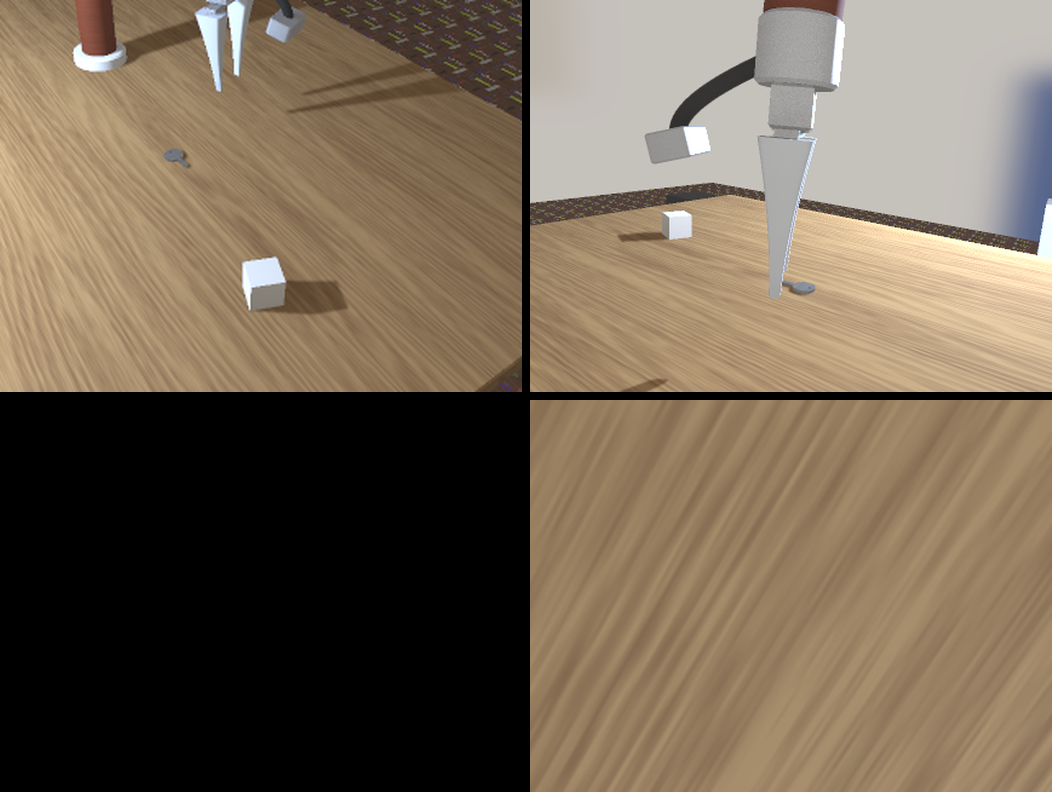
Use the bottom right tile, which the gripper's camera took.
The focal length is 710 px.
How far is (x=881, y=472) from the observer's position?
0.158 metres

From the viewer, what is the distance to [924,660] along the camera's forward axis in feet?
0.552

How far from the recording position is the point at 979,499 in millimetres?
162

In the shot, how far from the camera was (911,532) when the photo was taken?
0.530 ft

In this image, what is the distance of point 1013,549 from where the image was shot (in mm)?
166

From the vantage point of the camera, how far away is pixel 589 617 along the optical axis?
0.156 meters

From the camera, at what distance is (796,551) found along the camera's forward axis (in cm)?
15.9

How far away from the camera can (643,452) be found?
150 mm
